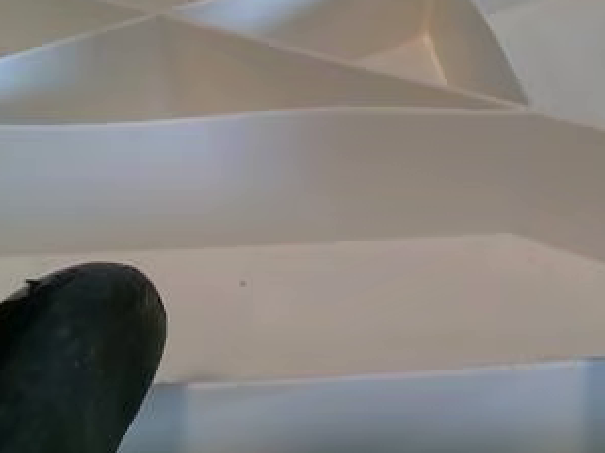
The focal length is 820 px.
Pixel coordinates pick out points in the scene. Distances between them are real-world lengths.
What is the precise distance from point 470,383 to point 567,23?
18.4 centimetres

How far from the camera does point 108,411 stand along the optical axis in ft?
0.29

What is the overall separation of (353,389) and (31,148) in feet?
0.29

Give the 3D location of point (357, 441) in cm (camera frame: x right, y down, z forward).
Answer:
(0.8, 3.1, 11.7)

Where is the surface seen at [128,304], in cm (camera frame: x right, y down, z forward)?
(-2.0, 0.9, 9.5)

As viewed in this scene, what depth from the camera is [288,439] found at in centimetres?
11.5

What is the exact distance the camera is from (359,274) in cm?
17.7

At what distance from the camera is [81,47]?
0.623ft

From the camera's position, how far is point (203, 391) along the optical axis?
4.24 inches

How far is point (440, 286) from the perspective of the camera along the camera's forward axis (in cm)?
17.3

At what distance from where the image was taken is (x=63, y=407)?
0.250 feet

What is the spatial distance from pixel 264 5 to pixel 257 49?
0.03m

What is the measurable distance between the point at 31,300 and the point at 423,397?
0.178ft

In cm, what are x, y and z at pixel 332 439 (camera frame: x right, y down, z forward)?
(0.4, 3.0, 11.6)

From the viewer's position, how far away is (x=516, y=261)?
17.8 cm

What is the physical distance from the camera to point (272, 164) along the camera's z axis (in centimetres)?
17.0
